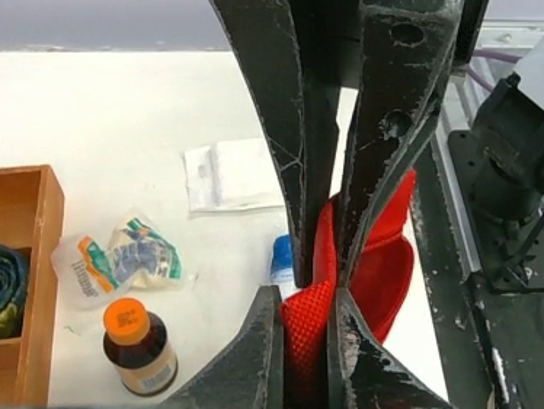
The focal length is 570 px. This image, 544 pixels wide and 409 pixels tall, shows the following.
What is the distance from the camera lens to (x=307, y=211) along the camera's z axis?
18.4 cm

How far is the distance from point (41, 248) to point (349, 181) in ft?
1.23

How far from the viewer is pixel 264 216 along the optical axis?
0.55 metres

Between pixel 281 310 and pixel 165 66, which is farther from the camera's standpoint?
pixel 165 66

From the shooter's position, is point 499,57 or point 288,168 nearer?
point 288,168

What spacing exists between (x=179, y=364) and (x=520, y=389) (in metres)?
0.28

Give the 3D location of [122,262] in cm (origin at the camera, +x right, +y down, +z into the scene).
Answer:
(-12.5, 5.0, 49.0)

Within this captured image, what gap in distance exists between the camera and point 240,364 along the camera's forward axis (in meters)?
0.09

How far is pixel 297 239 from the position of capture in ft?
0.63

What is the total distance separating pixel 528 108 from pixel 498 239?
0.14 metres

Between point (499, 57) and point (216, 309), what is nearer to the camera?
point (216, 309)

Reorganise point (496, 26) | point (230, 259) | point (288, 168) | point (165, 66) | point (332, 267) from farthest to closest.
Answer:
point (496, 26) → point (165, 66) → point (230, 259) → point (288, 168) → point (332, 267)

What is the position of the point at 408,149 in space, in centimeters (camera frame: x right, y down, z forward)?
(4.1, -1.7, 16.9)

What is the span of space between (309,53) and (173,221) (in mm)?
413

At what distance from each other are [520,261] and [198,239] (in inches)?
11.75

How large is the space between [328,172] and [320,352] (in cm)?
8.3

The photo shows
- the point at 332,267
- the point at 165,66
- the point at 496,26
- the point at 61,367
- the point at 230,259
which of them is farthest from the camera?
the point at 496,26

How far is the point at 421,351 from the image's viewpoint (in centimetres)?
46.6

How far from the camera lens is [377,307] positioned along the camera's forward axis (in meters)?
0.21

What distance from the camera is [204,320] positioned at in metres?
0.48

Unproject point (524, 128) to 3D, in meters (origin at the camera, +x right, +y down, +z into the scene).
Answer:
(0.203, -0.061, 0.445)

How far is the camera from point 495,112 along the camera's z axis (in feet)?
1.52

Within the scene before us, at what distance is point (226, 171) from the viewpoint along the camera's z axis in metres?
0.57
